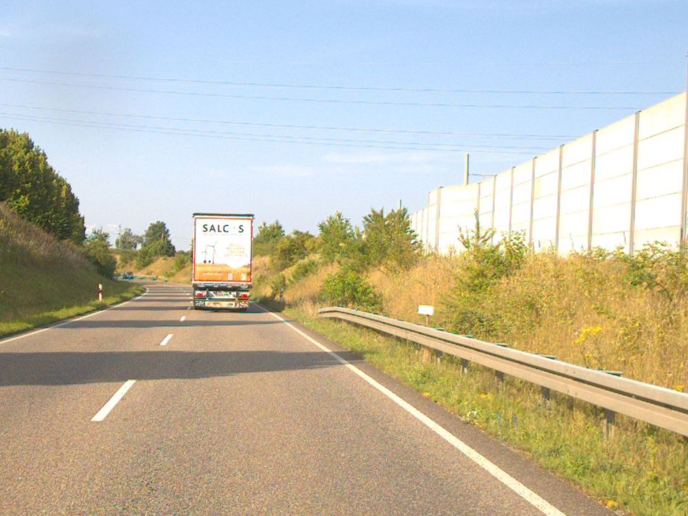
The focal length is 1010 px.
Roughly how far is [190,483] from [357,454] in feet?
6.47

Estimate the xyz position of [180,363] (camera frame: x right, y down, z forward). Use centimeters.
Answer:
(-283, 174, 1720)

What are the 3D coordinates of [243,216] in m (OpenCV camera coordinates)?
(-4.22, -1.65, 41.82)

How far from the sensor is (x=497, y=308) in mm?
24723

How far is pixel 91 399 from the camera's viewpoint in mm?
11919

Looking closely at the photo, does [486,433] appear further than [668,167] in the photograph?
No

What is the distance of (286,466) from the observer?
8.08m

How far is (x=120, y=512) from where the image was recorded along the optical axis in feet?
20.8

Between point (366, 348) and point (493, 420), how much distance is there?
9599mm

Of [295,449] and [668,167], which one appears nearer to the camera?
[295,449]

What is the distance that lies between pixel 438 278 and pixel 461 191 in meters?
34.4

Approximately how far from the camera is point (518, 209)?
55.2m

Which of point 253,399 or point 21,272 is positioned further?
point 21,272

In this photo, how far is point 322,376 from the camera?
51.0 feet

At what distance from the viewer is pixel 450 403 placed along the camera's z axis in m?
12.4

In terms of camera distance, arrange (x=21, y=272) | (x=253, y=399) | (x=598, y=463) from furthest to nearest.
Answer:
1. (x=21, y=272)
2. (x=253, y=399)
3. (x=598, y=463)

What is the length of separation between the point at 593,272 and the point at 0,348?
41.3 ft

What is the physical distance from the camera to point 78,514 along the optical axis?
20.3 feet

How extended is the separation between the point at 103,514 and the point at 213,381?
822cm

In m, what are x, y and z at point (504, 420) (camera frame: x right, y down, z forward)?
(1.60, 1.56, 10.25)

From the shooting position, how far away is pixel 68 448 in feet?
28.3

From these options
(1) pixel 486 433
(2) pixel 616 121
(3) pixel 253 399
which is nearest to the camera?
(1) pixel 486 433

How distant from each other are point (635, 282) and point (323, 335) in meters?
8.73
